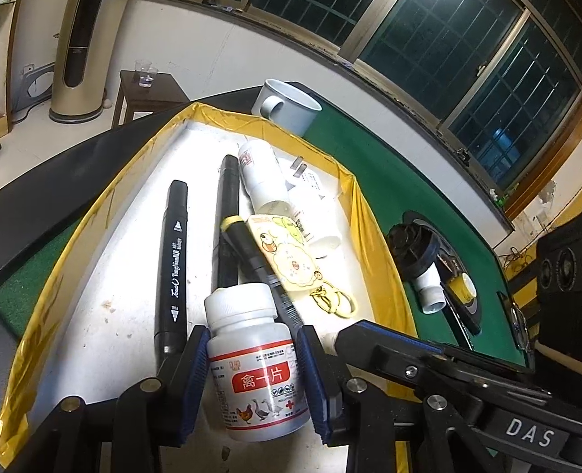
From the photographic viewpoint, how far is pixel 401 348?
0.096 meters

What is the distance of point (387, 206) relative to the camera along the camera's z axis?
0.401 metres

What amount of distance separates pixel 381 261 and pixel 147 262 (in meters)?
0.163

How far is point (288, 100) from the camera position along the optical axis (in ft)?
0.987

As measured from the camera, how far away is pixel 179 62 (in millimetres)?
1253

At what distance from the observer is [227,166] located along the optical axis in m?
0.209

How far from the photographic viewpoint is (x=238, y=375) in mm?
88

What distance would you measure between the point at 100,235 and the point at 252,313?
0.081m

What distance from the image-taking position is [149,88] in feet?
2.804

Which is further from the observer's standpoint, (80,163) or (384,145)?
(384,145)

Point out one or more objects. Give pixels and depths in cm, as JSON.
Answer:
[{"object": "white pill bottle", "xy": [255, 361], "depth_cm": 8.9}, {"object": "yellow-rimmed tray", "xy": [89, 218], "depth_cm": 9.0}]

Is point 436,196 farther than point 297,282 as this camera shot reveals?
Yes

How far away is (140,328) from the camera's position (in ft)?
0.352

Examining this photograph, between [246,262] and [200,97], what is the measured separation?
1.539 meters

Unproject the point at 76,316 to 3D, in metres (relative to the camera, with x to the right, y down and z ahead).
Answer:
(-0.094, 0.034, 0.091)

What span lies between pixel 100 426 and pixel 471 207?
67.78 inches

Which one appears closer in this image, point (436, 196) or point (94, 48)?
point (436, 196)

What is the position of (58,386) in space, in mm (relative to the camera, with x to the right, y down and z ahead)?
(-92, 59, 68)
